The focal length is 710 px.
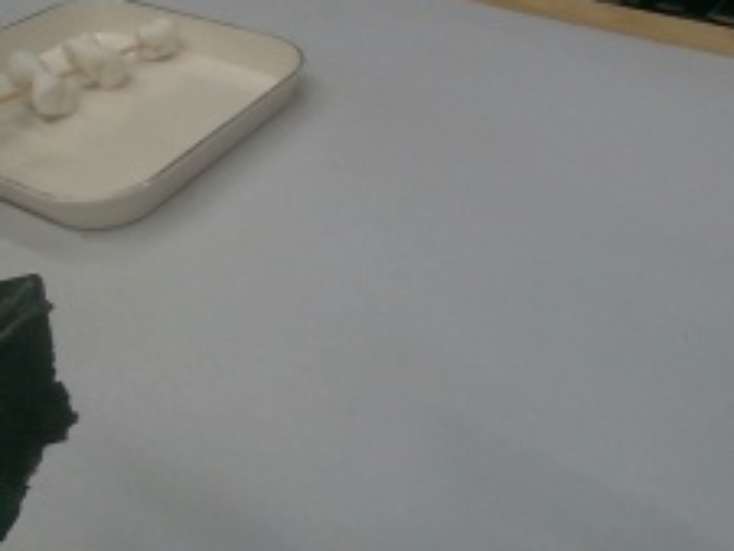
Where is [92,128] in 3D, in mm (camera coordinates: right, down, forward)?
(-120, -64, 301)

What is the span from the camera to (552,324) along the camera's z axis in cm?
22.8

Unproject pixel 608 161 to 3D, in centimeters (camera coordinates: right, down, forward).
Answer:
(10.0, -4.8, 30.0)

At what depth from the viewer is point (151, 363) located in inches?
8.19

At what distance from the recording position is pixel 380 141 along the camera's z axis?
0.998ft

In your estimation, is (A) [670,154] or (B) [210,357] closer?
(B) [210,357]

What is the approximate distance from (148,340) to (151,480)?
0.049m

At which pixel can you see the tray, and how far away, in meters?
[106,207], 0.241 meters

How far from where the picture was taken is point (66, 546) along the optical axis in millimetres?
165

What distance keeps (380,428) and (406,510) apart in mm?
25

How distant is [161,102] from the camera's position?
320mm

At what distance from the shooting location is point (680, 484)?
0.187 m

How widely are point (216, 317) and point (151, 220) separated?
58 mm

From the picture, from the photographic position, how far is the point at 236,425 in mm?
193

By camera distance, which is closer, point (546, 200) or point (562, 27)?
point (546, 200)

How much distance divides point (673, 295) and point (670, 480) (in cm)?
7.4

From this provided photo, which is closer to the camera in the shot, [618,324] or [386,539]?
[386,539]

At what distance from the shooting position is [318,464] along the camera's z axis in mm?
186
